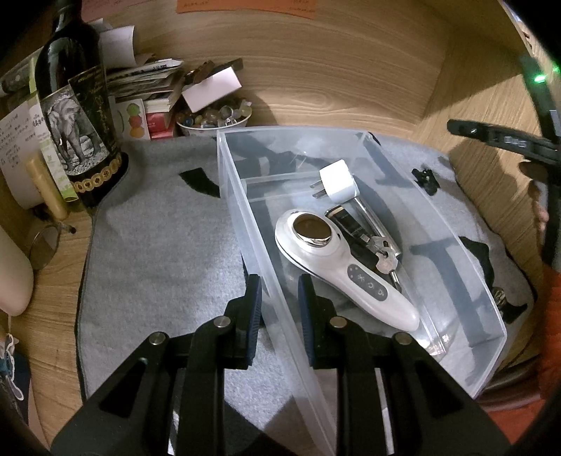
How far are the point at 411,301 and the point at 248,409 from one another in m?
0.170

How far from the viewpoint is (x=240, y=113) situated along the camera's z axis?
0.255m

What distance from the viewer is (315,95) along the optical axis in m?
0.328

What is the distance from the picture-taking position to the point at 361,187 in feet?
0.750

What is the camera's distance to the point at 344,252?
0.158 m

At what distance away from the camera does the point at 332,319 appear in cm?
7.7

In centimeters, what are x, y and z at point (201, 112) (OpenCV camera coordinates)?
(-10.3, -15.1, 23.9)

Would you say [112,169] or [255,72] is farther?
[255,72]

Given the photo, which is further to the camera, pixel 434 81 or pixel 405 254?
pixel 434 81

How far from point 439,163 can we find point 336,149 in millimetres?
307

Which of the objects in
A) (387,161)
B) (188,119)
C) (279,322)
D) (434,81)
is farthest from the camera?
(434,81)

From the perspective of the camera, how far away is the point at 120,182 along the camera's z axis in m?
0.171

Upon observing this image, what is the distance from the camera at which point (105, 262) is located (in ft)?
0.487

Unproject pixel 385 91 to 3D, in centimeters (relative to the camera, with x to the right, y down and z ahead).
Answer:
(21.1, -27.7, 33.2)

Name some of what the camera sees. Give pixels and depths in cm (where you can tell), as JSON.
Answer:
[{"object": "grey mat", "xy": [158, 253], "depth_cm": 16.6}, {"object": "wine bottle", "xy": [75, 109]}, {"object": "clear plastic bin", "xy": [430, 209]}]

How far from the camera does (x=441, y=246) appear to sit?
0.495 ft

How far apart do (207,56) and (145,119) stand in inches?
5.67

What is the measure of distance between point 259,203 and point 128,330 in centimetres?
17.0
